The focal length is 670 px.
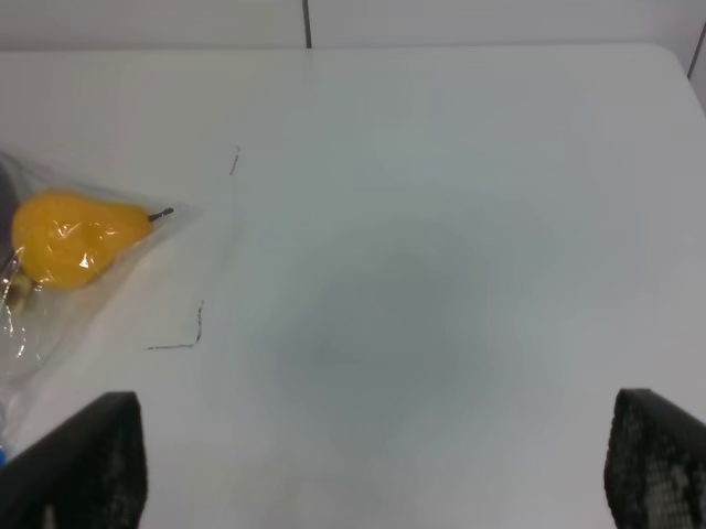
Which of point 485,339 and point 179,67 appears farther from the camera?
point 179,67

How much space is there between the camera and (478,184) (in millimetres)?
551

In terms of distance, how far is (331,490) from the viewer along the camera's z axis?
0.387 metres

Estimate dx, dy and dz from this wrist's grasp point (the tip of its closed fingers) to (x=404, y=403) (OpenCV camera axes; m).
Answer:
(0.028, 0.057, 0.301)

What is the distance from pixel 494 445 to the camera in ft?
1.319

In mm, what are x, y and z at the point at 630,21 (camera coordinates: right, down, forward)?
(273, -242, 673)

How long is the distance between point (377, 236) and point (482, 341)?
0.393ft

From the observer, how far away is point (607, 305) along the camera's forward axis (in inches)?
18.41

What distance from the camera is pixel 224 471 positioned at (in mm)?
395

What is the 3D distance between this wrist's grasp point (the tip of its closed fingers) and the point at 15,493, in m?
0.056

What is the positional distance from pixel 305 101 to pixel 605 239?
29.6 cm

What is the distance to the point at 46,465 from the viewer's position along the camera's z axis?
9.7cm

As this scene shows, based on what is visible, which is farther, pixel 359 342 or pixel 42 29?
pixel 42 29

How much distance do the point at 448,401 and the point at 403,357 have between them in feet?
0.138

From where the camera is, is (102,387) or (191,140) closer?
(102,387)

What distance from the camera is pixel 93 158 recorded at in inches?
22.84

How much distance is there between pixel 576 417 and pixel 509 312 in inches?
3.34

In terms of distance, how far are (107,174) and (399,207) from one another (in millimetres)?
247

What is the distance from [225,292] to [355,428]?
0.470ft

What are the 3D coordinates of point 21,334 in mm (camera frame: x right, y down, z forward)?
(-227, 47, 461)

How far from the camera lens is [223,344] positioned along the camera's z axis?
455 millimetres

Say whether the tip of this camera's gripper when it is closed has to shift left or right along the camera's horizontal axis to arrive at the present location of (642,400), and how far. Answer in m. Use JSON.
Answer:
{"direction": "right", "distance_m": 0.048}

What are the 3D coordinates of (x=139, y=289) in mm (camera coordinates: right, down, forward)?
(-156, 17, 487)

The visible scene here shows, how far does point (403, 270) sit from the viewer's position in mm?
492

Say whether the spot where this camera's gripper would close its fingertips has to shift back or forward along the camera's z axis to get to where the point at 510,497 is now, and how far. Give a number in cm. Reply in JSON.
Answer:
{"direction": "forward", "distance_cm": 26.2}
